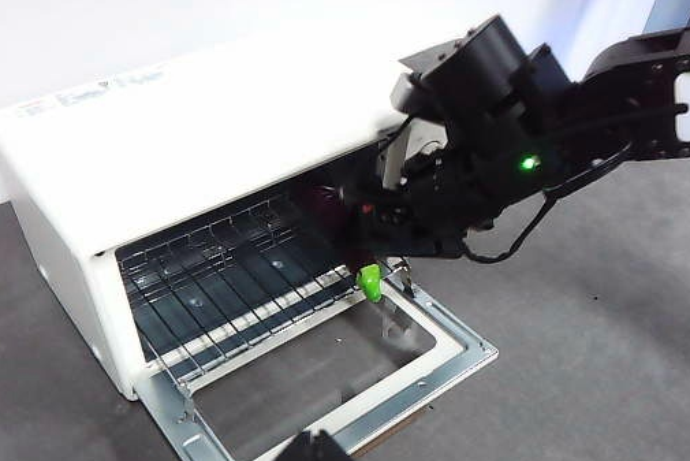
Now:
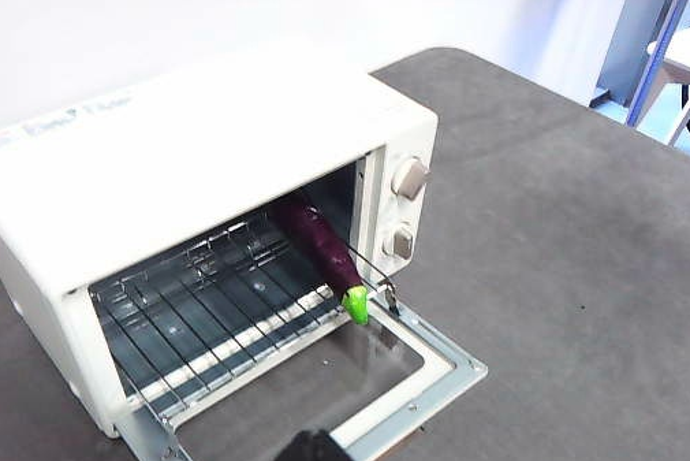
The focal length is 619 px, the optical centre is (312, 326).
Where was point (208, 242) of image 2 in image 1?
[230, 218]
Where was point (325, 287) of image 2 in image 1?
[343, 267]
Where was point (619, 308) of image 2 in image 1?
[632, 300]
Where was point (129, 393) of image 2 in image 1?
[149, 358]
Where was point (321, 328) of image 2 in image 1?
[336, 306]
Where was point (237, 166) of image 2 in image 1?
[262, 140]
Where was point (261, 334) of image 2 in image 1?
[279, 308]
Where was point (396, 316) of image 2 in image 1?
[411, 298]
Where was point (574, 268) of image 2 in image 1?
[589, 260]
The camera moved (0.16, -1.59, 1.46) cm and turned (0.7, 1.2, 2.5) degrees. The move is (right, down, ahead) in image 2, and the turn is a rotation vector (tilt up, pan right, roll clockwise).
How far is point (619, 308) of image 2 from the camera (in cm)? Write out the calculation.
Same point in image 1: (632, 300)
Lens distortion: small
With the camera's turn undone = (632, 300) rotated by (-0.7, -1.2, -2.5) degrees = (614, 294)
Disparity in y = 294 - 308 = -14 px
Pixels from centre = 294 - 326 = -32 px
Depth = (focal length × move down - pixels from centre × move ahead) / disparity = (619 × (-1.59) - (-32) × 1.46) / (-14) = (-984.21 - (-46.72)) / (-14) = -937.49 / (-14) = 67.0 cm
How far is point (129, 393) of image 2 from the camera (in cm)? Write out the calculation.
Same point in image 1: (149, 358)
Lens distortion: small
With the camera's turn undone = (149, 358) rotated by (-0.7, -1.2, -2.5) degrees = (137, 373)
Disparity in y = 373 - 393 = -20 px
Pixels from centre = 373 - 326 = 47 px
Depth = (focal length × move down - pixels from centre × move ahead) / disparity = (619 × (-1.59) - 47 × 1.46) / (-20) = (-984.21 - 68.62) / (-20) = -1052.83 / (-20) = 52.6 cm
